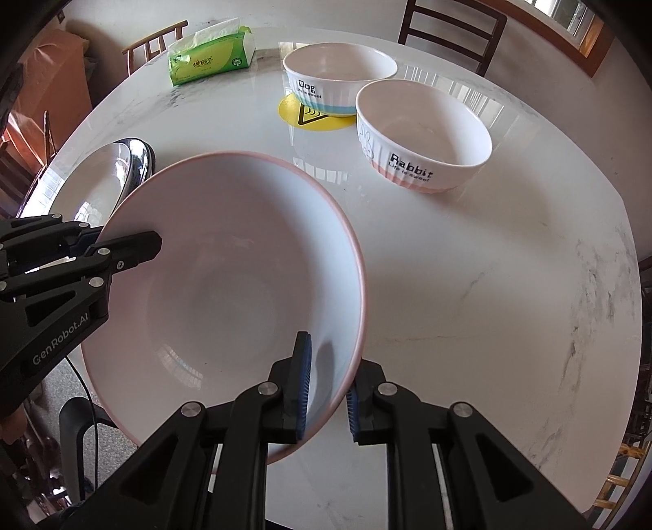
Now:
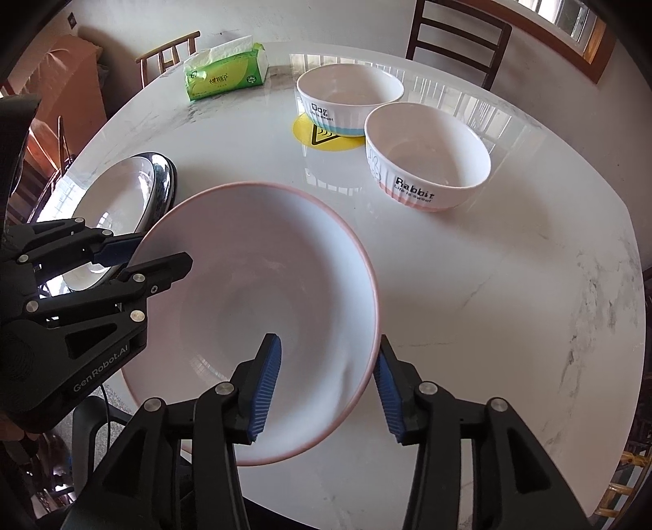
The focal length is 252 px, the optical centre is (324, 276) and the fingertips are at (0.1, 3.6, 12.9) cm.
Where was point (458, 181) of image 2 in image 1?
[457, 161]
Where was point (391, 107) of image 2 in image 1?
[384, 83]
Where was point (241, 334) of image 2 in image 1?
[212, 324]
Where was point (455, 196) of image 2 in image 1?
[455, 176]
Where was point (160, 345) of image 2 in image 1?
[127, 333]
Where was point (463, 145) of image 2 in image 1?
[460, 124]
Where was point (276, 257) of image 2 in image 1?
[251, 237]
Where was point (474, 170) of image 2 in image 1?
[473, 150]
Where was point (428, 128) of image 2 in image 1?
[423, 106]
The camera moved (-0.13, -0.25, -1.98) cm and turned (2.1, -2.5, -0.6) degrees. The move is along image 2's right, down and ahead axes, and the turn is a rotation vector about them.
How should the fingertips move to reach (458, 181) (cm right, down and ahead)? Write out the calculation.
Match in image 1: (457, 161)
Lens distortion: large, but it has little effect on this depth
Without the rotation = (457, 161) rotated by (-2.1, 2.5, 0.6) degrees = (470, 171)
Shift in x = 470 − 458 = 12 px
Pixels from centre = 470 − 324 = 146 px
Depth = (focal length × move right − pixels from centre × move ahead) / shift = (252 × (-0.13) − 146 × (-1.98)) / 12 = (-32.76 − (-289.08)) / 12 = 256.32 / 12 = 21.4 cm
Right of the camera ≈ 13.6 cm
Down from the camera ≈ -9.6 cm
Offset = (right, down, depth) − fingertips = (13.6, -9.6, 21.4) − (0.1, 3.6, 12.9) = (13.5, -13.2, 8.5) cm
Would closing now pinch that exact spot? no
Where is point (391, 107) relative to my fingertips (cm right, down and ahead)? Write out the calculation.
Match in image 1: (384, 83)
Lens distortion: too large to triangulate
Estimated depth ≈ 19.2 cm
Right of the camera ≈ 6.3 cm
Down from the camera ≈ -16.1 cm
Offset = (right, down, depth) − fingertips = (6.3, -16.1, 19.2) − (0.1, 3.6, 12.9) = (6.2, -19.7, 6.3) cm
Would closing now pinch that exact spot? no
